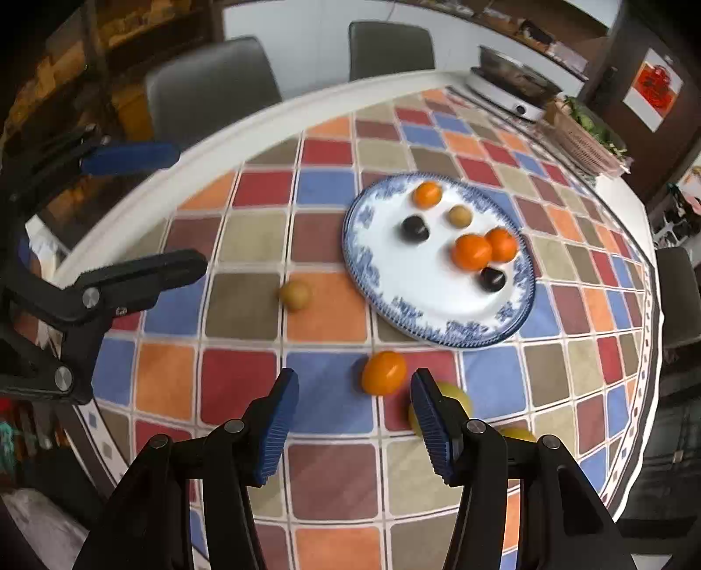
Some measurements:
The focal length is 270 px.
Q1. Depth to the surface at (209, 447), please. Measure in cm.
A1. 6.5 centimeters

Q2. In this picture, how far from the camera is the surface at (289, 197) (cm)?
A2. 28.4 centimeters

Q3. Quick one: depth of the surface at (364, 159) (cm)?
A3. 32.5 centimeters

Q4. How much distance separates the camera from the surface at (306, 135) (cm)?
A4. 34.0 centimeters

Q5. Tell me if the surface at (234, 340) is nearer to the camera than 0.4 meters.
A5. Yes

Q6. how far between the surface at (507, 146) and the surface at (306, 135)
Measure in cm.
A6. 38.2 centimeters

